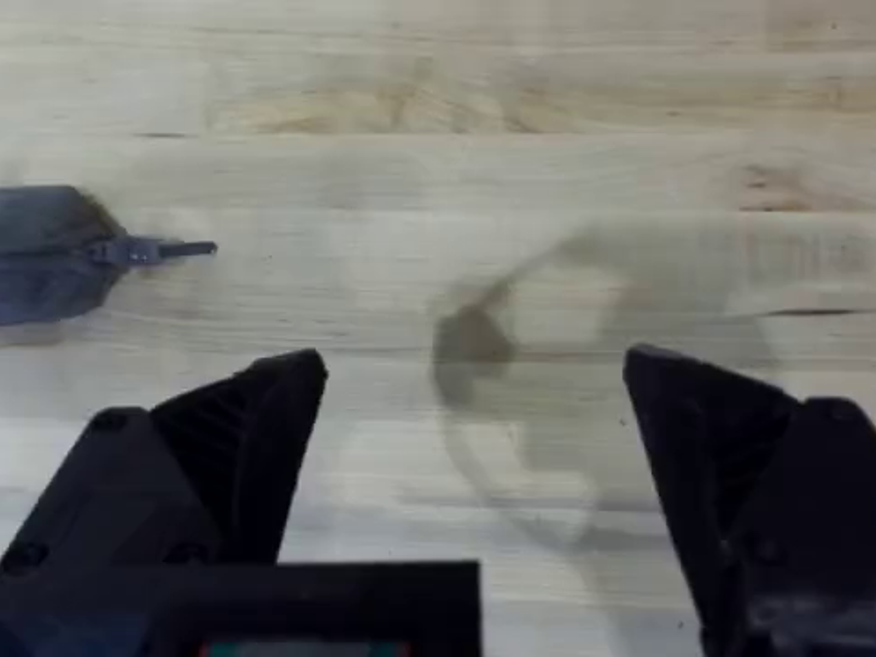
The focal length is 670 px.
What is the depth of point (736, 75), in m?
0.38
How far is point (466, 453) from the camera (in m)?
0.41
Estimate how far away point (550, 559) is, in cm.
40.4
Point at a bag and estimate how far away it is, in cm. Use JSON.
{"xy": [6, 256], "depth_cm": 35.5}
